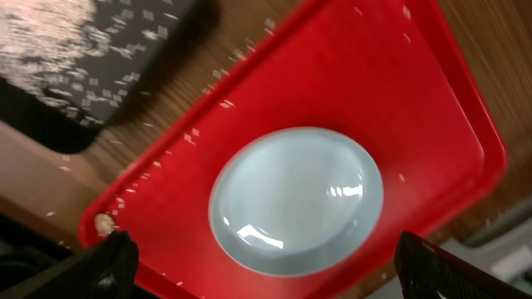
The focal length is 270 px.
Question: how to center the jaws on the red serving tray at column 357, row 73? left or right, up or down, how much
[A] left 9 centimetres; down 3 centimetres
[B] right 9 centimetres; down 3 centimetres
[C] right 9 centimetres; up 3 centimetres
[D] left 9 centimetres; up 3 centimetres
Answer: [C]

Question: Relative to the gripper, is the plate at column 296, row 204 on the left?
[A] No
[B] Yes
Answer: [A]

Question: Is the red serving tray at column 357, row 73 beyond where the jaws end up after a 40 centimetres advance along their pointing direction?
[A] No
[B] Yes
Answer: [A]

Question: From the tips of the fingers, how far forward along the approach axis is the plate at column 296, row 204?
[A] 17 centimetres
[B] 10 centimetres
Answer: [A]

